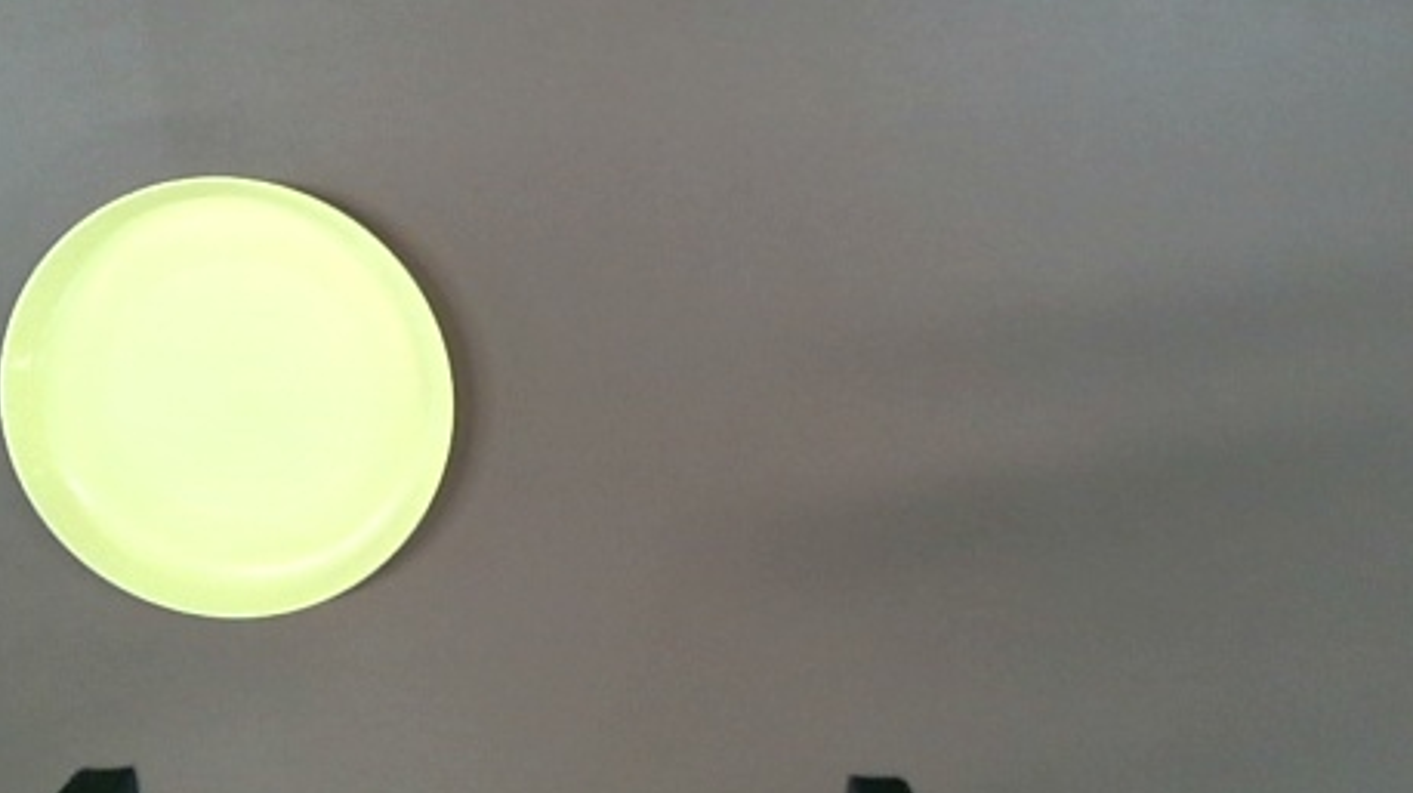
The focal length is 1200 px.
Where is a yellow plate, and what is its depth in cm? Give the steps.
Pixel: (223, 365)
Edges: (1, 396), (451, 396)
Apparent size = 451 - 1 = 450 px
Actual size ≈ 18.6 cm
Depth = focal length · actual size / apparent size = 1200 · 18.6 / 450 = 49.6 cm
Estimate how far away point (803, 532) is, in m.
0.524
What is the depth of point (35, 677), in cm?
52.8
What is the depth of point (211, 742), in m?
0.535
